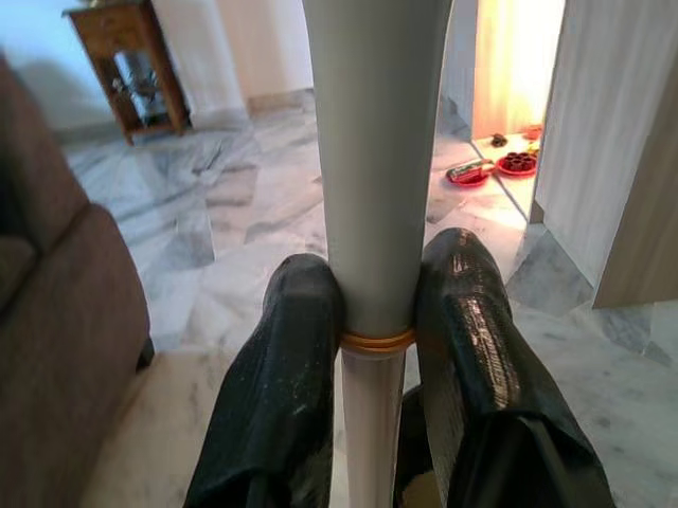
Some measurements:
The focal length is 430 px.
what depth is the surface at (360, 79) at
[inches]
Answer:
Maybe 2.7 inches.
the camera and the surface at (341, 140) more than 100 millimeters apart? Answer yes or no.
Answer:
No
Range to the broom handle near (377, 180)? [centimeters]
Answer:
About 7.6 centimeters from the camera.
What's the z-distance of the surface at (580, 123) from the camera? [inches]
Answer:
Looks like 40.9 inches.
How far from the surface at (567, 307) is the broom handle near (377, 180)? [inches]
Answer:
Looks like 46.5 inches.
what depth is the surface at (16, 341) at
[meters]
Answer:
Its depth is about 0.773 meters.
